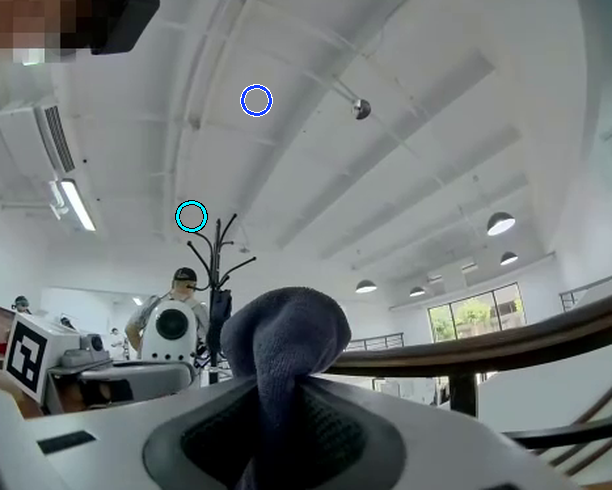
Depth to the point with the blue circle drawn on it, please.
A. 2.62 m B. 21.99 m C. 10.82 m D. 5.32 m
A. 2.62 m
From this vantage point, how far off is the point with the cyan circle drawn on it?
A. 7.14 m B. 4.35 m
B. 4.35 m
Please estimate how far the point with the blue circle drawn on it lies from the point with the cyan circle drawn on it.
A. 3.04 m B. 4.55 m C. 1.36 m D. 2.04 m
A. 3.04 m
